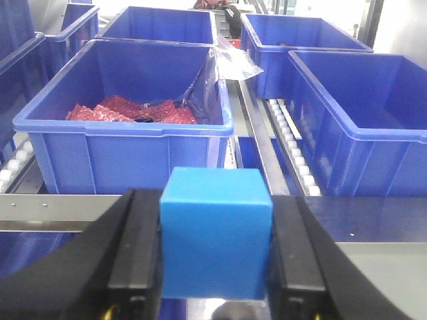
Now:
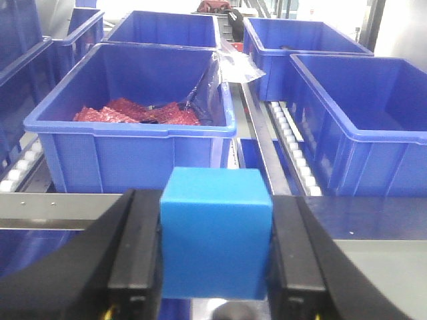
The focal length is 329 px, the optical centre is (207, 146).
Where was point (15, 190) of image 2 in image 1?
[6, 191]
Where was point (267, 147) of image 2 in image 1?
[265, 146]
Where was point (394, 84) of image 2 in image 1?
[394, 81]
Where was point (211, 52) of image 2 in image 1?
[208, 48]
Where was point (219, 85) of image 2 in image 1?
[216, 82]
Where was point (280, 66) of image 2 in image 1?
[278, 62]
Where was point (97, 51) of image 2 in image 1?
[90, 47]
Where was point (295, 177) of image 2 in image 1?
[294, 176]
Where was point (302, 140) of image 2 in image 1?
[300, 138]
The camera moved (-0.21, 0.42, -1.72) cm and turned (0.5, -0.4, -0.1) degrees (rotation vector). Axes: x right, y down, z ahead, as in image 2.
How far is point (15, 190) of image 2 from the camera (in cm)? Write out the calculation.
In image 1: (6, 191)
Lens distortion: small
With the camera's turn undone = (6, 191) rotated by (-0.5, 0.4, 0.1) degrees = (9, 193)
Disparity in x = 9 - 15 = -6 px, too small to triangulate
Depth: about 67.8 cm
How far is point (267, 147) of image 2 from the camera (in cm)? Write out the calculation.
In image 1: (265, 146)
Lens distortion: small
With the camera's turn undone = (265, 146) rotated by (-0.5, 0.4, 0.1) degrees = (267, 149)
Disparity in y = 149 - 147 = 2 px, too small to triangulate
Depth: about 78.7 cm
